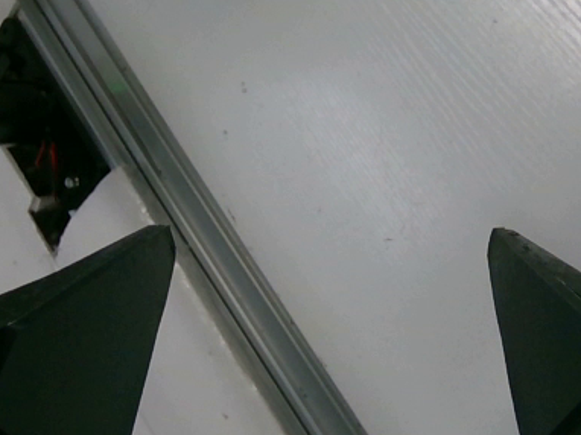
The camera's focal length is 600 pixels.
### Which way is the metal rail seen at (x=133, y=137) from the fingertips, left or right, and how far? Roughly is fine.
left 19 centimetres

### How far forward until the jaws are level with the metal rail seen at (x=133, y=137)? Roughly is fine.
28 centimetres

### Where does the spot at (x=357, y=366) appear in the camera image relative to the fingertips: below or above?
below

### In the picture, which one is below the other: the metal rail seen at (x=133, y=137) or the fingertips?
the fingertips

